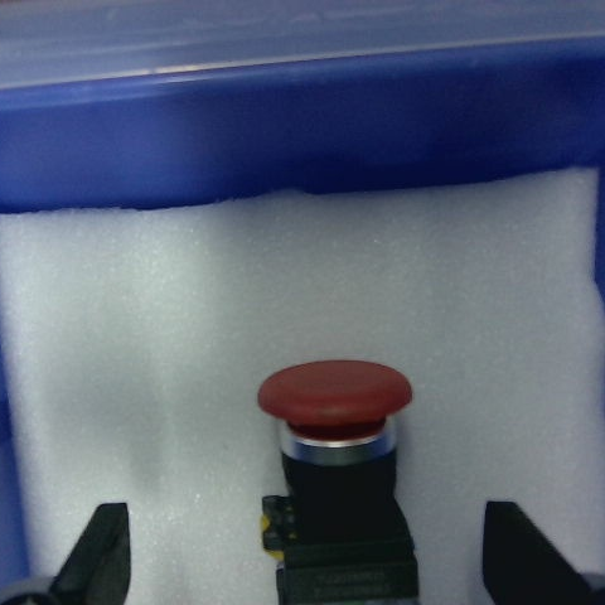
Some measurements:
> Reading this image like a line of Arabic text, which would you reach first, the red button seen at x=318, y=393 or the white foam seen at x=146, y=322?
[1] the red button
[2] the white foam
1
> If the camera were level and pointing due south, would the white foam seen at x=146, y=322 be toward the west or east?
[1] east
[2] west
1
